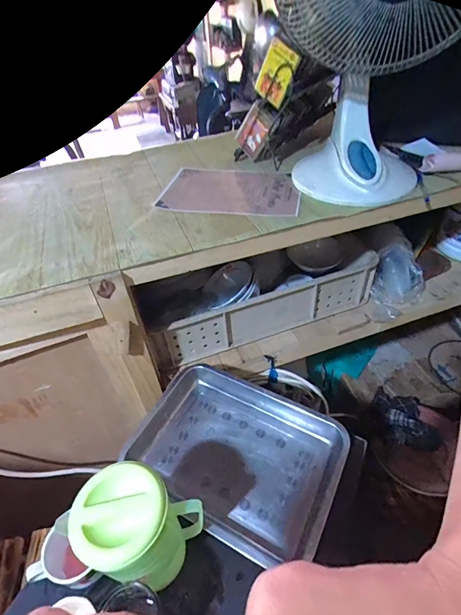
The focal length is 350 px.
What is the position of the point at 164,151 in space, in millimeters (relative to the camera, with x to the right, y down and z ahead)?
(-195, -459, 1034)

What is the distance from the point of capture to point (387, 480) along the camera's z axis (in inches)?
42.39

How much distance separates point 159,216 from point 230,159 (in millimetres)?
338

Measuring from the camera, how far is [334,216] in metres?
0.693

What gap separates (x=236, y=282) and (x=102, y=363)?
41.7 cm

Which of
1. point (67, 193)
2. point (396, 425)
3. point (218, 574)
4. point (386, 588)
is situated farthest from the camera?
point (396, 425)

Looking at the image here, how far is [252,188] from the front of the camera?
0.794 metres

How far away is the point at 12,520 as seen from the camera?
892 millimetres

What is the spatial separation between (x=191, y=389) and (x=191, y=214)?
0.361 m

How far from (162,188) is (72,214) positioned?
0.210 metres

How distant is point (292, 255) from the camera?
0.993m

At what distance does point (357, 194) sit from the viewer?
2.278ft

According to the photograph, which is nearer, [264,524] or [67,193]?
[264,524]

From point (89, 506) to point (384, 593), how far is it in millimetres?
410

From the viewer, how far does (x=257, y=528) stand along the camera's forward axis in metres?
0.555

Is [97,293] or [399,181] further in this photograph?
[399,181]

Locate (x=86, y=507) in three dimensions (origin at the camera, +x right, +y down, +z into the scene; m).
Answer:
(-0.165, 0.231, 0.404)

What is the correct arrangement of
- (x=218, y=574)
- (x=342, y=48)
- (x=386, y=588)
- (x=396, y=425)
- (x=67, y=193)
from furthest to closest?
1. (x=396, y=425)
2. (x=67, y=193)
3. (x=342, y=48)
4. (x=218, y=574)
5. (x=386, y=588)

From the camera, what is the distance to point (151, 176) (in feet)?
2.908

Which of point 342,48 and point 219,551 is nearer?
point 219,551

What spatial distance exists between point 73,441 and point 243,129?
86.1cm

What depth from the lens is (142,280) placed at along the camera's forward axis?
617 mm

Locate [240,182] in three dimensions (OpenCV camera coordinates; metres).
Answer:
(0.023, -0.298, 0.836)
